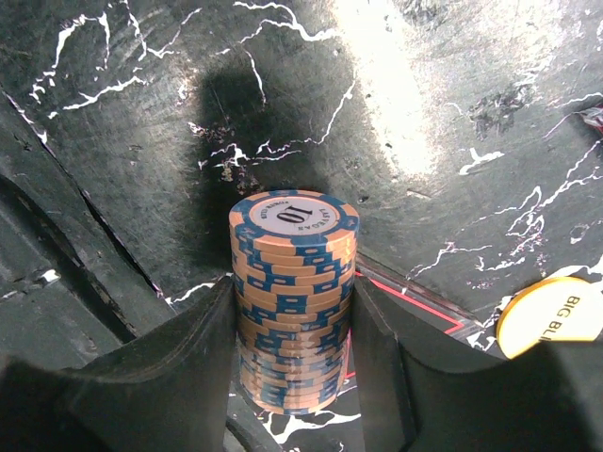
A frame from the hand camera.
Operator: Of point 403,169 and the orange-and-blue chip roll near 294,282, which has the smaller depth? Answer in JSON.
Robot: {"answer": "orange-and-blue chip roll near 294,282"}
